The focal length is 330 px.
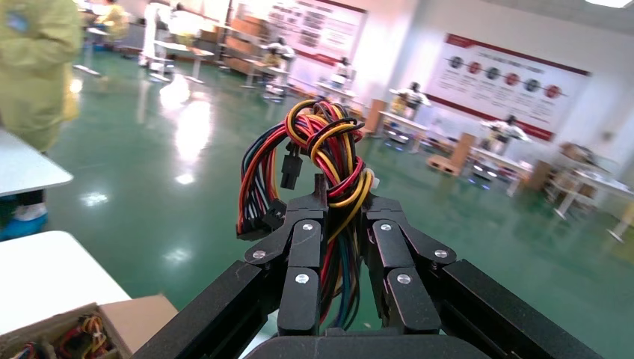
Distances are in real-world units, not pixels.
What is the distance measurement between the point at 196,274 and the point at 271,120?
378.5cm

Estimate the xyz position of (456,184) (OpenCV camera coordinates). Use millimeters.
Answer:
(2283, 31, 5419)

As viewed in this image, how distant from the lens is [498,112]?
6311 mm

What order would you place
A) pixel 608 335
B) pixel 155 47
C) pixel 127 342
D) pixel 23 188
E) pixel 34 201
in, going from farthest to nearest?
pixel 155 47 > pixel 608 335 > pixel 34 201 > pixel 23 188 > pixel 127 342

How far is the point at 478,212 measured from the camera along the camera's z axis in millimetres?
4515

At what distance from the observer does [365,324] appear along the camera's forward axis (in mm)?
2001

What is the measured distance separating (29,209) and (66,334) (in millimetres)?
1418

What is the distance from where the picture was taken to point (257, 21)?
659.6 cm

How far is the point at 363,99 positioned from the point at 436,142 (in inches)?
70.98

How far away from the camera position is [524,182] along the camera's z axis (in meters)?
6.381

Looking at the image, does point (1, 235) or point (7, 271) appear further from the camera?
point (1, 235)

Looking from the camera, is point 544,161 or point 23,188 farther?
point 544,161

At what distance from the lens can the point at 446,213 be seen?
409.6 centimetres

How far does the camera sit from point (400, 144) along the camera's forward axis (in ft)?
22.236

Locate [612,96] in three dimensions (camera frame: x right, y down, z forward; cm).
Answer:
(508.8, -148.5, 560.3)

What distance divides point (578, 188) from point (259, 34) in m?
6.617

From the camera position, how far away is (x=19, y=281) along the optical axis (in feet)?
2.664

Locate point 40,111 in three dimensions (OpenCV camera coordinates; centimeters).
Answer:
(-124.4, -31.5, 144.0)

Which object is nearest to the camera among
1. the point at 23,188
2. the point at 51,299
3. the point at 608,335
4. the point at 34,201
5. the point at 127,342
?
the point at 127,342

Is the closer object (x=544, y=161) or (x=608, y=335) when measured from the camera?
(x=608, y=335)

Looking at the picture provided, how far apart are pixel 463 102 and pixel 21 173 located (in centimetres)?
678.7

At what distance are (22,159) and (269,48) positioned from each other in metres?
5.836

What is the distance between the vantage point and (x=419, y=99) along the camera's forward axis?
646.3cm
